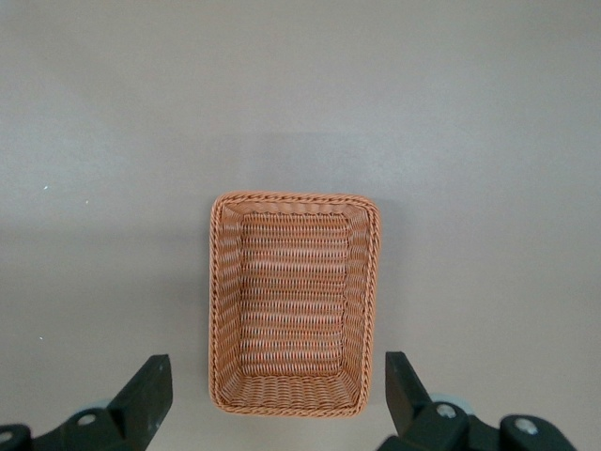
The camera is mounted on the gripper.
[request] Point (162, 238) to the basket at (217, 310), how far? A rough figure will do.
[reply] 152 mm
